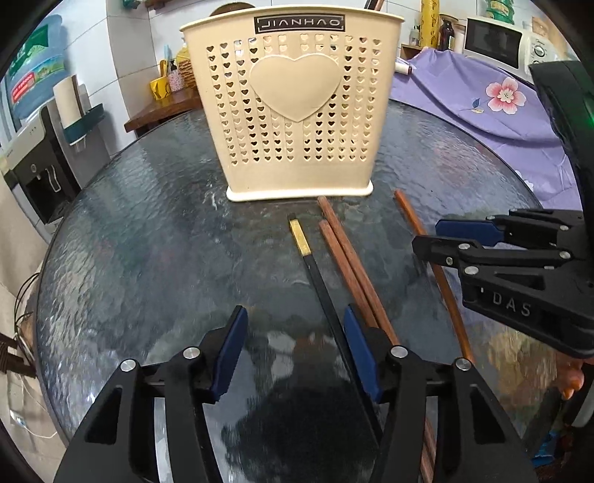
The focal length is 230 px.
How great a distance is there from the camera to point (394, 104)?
1.355 ft

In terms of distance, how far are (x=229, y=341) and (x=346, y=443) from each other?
80 mm

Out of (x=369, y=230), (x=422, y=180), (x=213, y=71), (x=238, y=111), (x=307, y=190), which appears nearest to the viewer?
(x=213, y=71)

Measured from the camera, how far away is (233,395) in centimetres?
10.1

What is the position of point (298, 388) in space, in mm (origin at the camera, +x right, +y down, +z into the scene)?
(1, 72, 103)

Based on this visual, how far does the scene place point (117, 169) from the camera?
11.16 inches

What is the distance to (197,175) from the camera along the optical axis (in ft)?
0.761

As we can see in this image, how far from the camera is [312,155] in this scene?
0.531ft

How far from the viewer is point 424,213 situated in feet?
0.592

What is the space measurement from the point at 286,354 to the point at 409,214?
0.145m

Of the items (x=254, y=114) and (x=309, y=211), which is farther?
(x=309, y=211)

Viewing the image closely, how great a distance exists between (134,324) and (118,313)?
2.2 centimetres

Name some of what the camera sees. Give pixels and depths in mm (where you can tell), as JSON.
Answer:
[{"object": "cream perforated utensil holder", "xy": [297, 111], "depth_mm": 132}, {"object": "gold band", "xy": [299, 237]}]

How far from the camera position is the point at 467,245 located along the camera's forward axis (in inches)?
3.92

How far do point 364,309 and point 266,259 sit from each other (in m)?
0.073

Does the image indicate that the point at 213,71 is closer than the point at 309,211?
Yes

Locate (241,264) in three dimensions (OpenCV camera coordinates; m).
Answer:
(-0.038, 0.010, 0.154)

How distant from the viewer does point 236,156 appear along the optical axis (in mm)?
161
